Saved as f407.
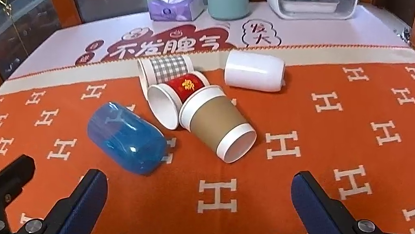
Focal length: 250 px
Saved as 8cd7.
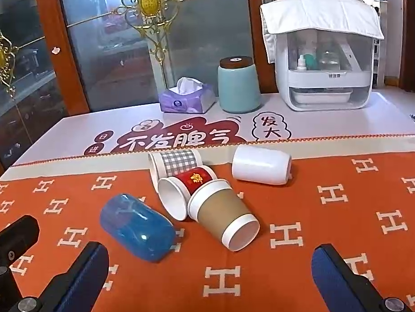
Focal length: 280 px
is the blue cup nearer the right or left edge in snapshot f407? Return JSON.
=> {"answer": "left"}
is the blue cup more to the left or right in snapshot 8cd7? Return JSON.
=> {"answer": "left"}
